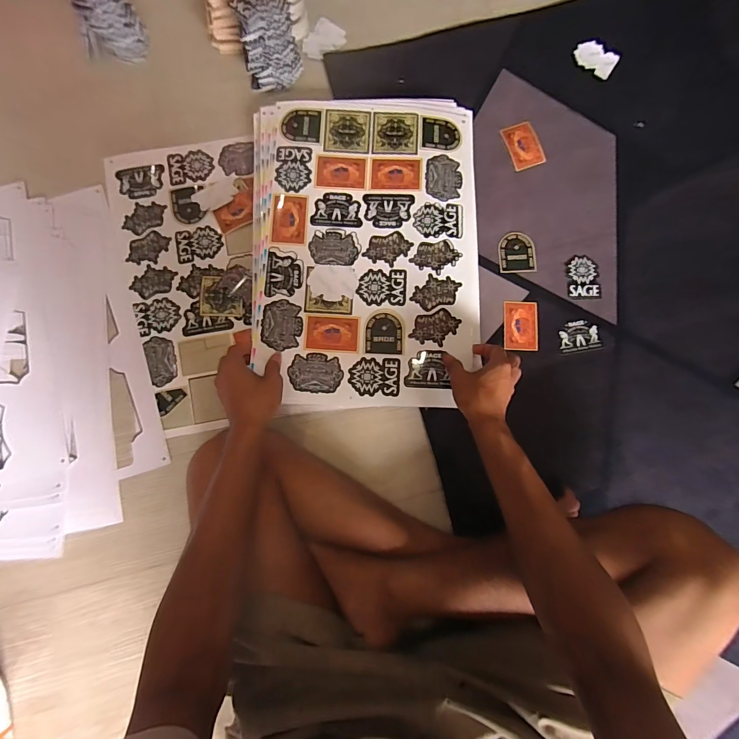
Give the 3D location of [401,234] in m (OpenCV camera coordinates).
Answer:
(0.050, -0.210, 0.556)

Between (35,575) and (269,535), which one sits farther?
(35,575)

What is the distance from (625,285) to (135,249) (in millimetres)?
806

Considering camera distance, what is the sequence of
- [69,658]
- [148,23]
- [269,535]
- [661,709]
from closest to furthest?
[661,709]
[269,535]
[69,658]
[148,23]

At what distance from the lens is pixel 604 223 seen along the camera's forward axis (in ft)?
1.976

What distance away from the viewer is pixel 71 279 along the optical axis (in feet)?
1.873

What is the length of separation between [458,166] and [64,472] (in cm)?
77.4

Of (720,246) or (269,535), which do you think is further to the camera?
(720,246)

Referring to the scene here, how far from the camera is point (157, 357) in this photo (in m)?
0.567

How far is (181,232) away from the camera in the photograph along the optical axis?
59.1 cm

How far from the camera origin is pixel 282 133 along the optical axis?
571 millimetres

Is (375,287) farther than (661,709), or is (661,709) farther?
(375,287)

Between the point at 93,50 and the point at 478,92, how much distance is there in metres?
0.648

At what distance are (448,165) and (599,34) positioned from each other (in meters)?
0.391

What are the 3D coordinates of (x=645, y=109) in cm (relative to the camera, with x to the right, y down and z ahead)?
(47.1, -44.4, 61.0)

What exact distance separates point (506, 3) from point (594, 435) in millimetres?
757

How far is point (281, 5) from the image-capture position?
21.01 inches

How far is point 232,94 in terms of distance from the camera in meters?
0.615

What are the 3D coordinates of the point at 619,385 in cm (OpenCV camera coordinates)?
(39.4, 2.6, 56.3)

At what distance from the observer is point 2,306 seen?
0.562 metres

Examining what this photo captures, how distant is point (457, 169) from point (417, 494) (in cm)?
51.5

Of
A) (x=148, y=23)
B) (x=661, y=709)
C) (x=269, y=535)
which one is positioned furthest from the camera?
(x=148, y=23)

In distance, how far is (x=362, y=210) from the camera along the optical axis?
56.1 centimetres
